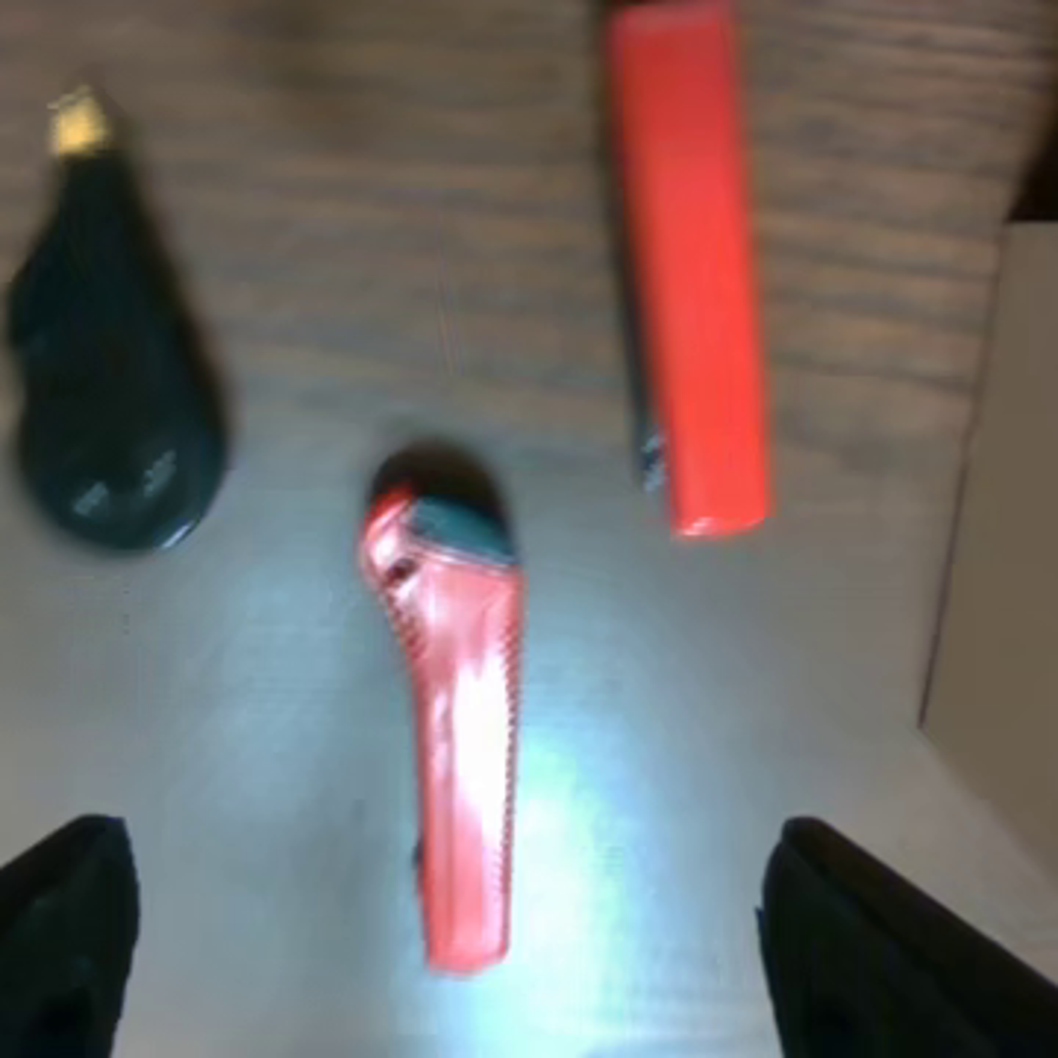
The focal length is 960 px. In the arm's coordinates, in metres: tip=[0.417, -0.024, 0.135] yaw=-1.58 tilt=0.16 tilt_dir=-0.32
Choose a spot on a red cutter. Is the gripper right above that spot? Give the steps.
Red cutter: at (439, 559)
Where the gripper would land: (410, 508)
Error right in the picture: about 0.006 m
Error up in the picture: about -0.011 m
Picture right, in the arm's axes = (cos(yaw), sin(yaw)) = (cos(-1.58), sin(-1.58)) = (-0.009, -1.000)
Picture up, in the arm's axes = (-sin(yaw), cos(yaw)) = (1.000, -0.009)
Move = error right * picture right + error up * picture up = 0.006 * (-0.009, -1.000) + (-0.011) * (1.000, -0.009) = (-0.011, -0.006) m
New position = tip + move = (0.417, -0.024) + (-0.011, -0.006) = (0.406, -0.030) m
Distance to move = sqrt((-0.011)^2 + (-0.006)^2) = 0.013 m
Lined up (within 0.02 m)? 0.013 < 0.02, so yes
